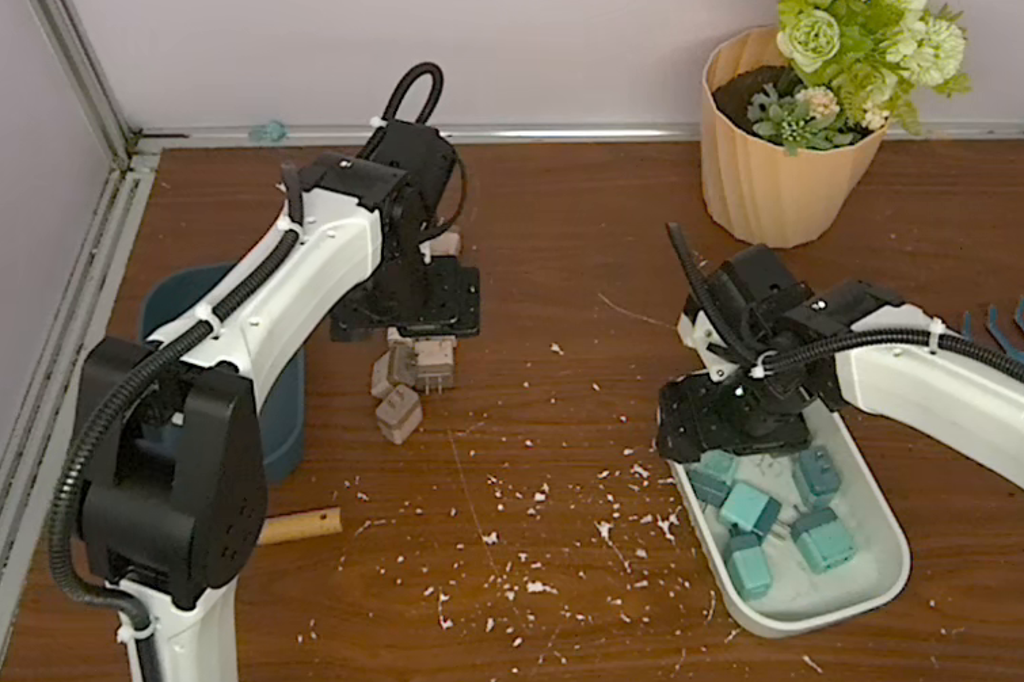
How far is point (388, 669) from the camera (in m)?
0.843
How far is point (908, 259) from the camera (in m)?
1.114
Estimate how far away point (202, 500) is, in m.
0.513
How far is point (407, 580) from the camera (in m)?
0.882
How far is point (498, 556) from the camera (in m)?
0.894
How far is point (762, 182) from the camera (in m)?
1.014
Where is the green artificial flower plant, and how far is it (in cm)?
(860, 27), 94.4 cm
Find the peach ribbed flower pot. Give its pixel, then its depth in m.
(760, 190), 1.031 m
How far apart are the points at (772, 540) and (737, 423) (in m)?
0.167
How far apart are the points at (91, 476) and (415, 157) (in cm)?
34.0
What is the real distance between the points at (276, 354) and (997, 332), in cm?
79.9
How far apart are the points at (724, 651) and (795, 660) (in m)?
0.059
